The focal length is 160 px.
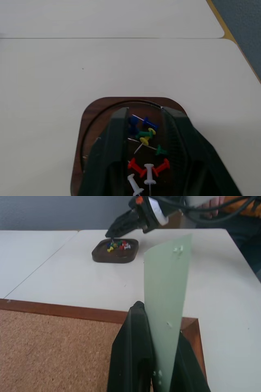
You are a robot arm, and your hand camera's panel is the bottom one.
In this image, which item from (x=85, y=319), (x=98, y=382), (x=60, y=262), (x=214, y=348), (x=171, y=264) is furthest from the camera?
(x=60, y=262)

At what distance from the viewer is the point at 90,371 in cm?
15.5

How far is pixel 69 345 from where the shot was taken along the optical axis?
17.9 centimetres

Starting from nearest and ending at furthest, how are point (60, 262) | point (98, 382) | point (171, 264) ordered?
point (171, 264) < point (98, 382) < point (60, 262)

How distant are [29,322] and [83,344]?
0.09 meters

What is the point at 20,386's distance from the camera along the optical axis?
5.89 inches

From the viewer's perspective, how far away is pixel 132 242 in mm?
355

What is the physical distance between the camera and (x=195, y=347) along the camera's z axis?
0.16 meters

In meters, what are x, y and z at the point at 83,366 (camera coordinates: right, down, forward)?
(-0.047, 0.072, 0.159)

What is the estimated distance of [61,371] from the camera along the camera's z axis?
157mm

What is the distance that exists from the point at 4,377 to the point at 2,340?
0.05 meters

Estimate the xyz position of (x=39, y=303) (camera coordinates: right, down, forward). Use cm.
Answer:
(-12.9, 1.3, 22.4)

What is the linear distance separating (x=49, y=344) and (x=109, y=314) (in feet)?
0.25

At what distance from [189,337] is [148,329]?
116 millimetres

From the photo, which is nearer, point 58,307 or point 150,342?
point 150,342

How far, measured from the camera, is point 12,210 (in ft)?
1.99

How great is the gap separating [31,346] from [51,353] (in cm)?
2.9

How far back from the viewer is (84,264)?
33.9 cm

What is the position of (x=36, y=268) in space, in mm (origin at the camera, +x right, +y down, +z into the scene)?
(-205, -58, 347)

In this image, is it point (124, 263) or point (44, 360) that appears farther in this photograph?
point (124, 263)

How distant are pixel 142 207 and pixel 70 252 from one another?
22.2 centimetres

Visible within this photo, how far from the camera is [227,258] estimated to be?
0.31 metres
